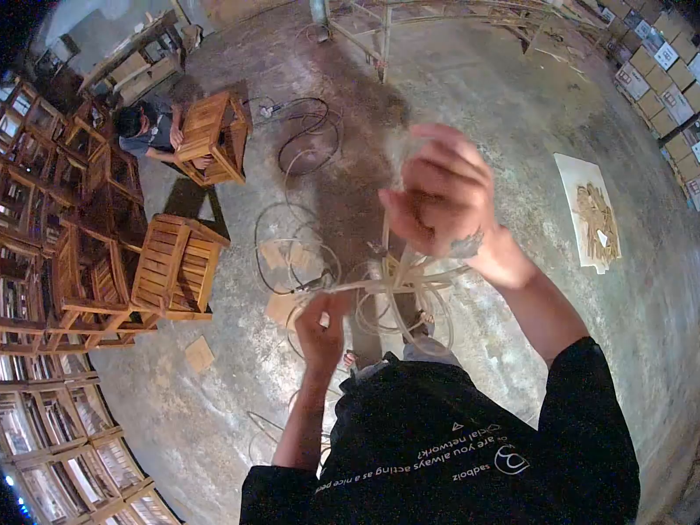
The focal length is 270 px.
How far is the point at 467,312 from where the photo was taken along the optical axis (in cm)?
139.8

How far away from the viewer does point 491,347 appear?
132.0cm

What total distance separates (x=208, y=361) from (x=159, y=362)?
39.4 centimetres

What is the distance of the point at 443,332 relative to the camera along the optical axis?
138.1 cm

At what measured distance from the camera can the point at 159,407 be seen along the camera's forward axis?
1.255 metres

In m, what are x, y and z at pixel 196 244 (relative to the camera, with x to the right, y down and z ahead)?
(-0.928, -0.118, 1.439)

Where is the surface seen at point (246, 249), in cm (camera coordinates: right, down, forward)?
(-61.8, -8.4, 153.0)

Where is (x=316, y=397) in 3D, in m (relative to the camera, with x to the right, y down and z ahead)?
(-0.051, 0.198, 0.360)

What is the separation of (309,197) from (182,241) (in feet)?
2.558

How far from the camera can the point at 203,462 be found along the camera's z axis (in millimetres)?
1172

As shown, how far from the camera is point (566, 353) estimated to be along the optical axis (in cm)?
23.8

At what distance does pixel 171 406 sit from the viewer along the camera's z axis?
50.47 inches

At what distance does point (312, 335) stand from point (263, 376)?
4.022 feet

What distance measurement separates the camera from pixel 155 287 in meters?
1.071

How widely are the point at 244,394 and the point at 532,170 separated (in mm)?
2444

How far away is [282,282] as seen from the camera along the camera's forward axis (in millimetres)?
1485
